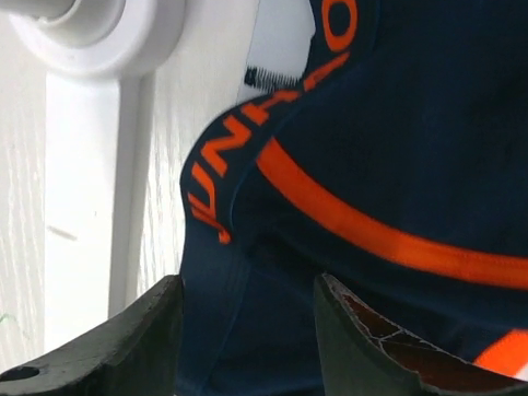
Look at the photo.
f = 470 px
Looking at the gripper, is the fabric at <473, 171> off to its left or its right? right
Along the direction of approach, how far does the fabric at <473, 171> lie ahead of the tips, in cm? 3.1
